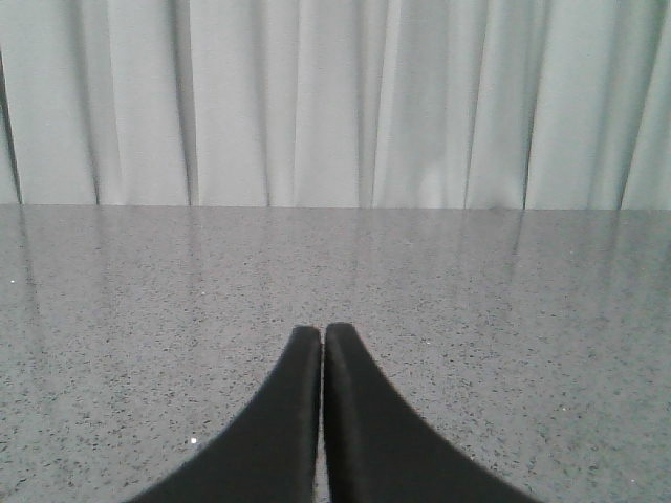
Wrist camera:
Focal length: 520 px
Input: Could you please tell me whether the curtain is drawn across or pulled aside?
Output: The curtain is drawn across the background.
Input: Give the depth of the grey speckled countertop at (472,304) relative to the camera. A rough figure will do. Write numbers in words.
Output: Four hundred sixty-five millimetres.
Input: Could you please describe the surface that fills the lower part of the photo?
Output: A grey speckled, stone-like surface.
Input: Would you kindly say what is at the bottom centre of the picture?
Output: It is a dark, blurry shape with a narrow vertical part, probably part of the gripper.
